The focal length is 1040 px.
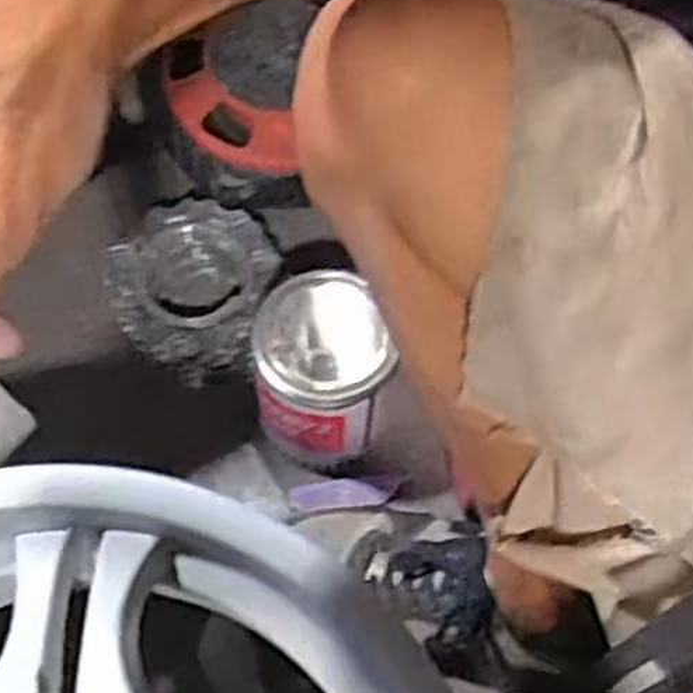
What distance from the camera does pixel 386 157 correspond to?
431mm

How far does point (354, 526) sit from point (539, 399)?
0.279 metres

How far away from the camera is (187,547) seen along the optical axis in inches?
22.70

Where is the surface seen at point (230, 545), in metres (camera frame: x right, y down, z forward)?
(-0.062, 0.107, 0.549)

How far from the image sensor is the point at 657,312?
446mm

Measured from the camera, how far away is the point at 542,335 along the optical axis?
1.510ft

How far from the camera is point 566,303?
1.473 feet

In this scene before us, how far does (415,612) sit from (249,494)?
168 mm

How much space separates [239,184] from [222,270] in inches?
2.76

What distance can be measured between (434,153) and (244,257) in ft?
1.437

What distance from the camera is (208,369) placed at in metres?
0.803

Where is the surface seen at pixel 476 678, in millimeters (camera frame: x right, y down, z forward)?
(92, 235, 726)

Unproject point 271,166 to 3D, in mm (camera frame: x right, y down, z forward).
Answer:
(-61, -143, 844)

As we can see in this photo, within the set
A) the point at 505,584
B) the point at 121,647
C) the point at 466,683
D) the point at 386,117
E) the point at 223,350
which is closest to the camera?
the point at 386,117

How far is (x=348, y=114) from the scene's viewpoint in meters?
0.427

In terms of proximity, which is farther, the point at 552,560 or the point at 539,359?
the point at 552,560

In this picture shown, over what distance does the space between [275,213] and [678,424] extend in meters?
0.505

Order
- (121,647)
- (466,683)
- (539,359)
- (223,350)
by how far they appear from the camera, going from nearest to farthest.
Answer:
(539,359), (121,647), (466,683), (223,350)

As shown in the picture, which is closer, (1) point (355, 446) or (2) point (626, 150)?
(2) point (626, 150)

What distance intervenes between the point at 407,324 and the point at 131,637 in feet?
0.724

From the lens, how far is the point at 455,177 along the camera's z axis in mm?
428

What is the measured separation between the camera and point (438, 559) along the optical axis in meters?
0.692
